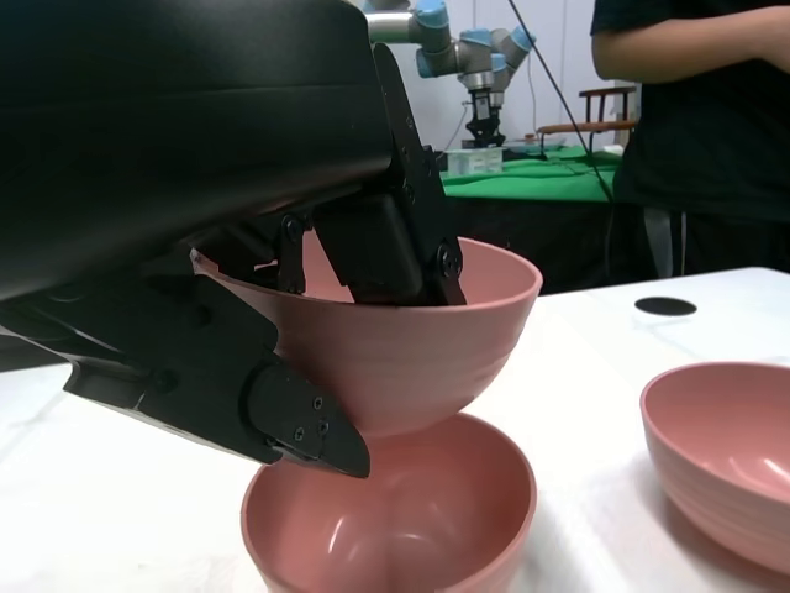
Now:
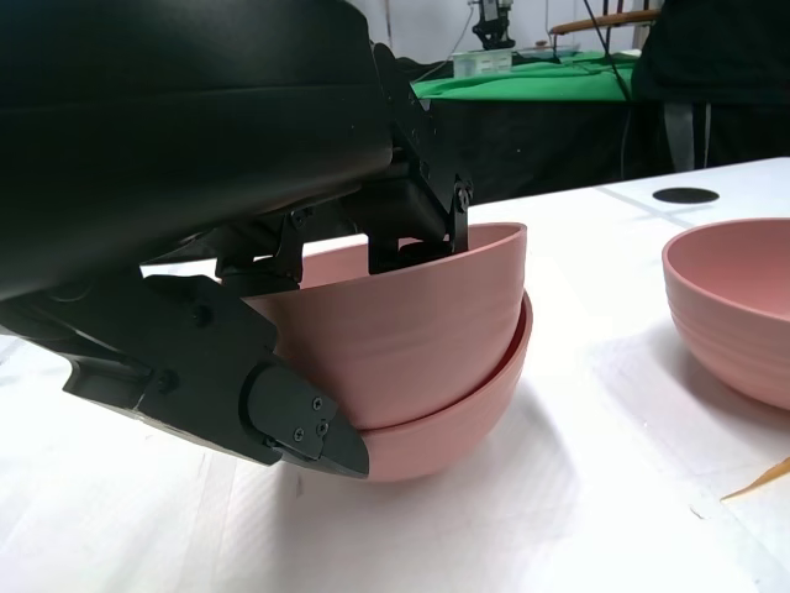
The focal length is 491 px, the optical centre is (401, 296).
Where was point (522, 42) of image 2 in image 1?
[512, 136]
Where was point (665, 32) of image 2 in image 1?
[643, 145]
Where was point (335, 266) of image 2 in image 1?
hidden
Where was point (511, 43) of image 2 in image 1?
[502, 138]
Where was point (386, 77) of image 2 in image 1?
on the gripper
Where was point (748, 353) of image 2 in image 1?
[721, 513]
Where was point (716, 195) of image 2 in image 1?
[694, 308]
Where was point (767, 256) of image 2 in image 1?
[737, 399]
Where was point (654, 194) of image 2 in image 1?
[636, 303]
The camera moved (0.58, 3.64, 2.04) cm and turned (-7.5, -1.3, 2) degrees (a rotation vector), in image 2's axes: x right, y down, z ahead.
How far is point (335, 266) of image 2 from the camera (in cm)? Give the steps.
Same point in image 1: hidden, so can't triangulate
Depth by eye ≈ 23.1 cm
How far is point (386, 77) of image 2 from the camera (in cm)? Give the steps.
Same point in image 1: it moves with the camera, so can't triangulate
Depth by eye ≈ 10.5 cm
